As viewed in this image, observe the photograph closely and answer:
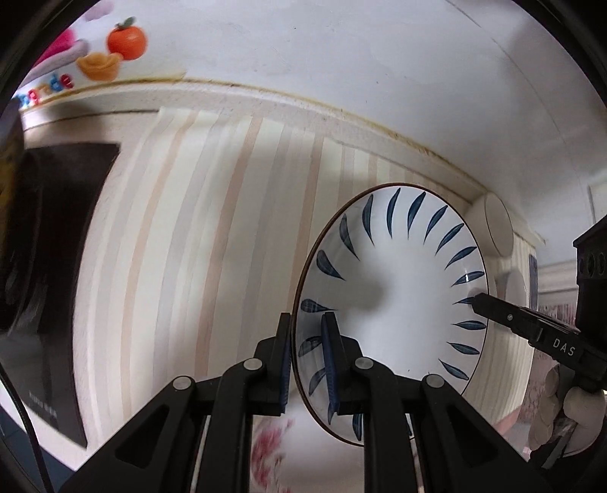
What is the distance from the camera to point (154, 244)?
0.21 meters

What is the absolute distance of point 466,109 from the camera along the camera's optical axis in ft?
0.66

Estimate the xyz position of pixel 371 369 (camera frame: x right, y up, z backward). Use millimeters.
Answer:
(22, -38, -71)

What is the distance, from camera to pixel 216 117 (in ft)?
0.81

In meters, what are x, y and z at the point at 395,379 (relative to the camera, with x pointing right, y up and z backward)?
(0.029, -0.040, -0.064)

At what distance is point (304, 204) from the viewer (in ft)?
0.86

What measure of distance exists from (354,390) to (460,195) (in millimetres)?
429

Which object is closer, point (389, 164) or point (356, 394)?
point (356, 394)

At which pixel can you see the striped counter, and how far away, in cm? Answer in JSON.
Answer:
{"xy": [197, 243], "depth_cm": 22.1}

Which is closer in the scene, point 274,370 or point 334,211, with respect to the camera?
point 274,370

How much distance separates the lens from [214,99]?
0.778 feet

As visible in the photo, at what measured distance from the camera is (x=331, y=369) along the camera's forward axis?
78 mm

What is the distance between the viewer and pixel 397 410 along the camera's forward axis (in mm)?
51

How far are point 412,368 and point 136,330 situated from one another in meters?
0.27

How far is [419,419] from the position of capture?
0.188ft

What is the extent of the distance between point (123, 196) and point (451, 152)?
0.46 m

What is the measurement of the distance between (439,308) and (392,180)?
0.20m

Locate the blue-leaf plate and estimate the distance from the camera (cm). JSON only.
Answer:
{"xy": [395, 303], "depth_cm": 18.9}

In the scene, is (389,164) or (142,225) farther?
(389,164)
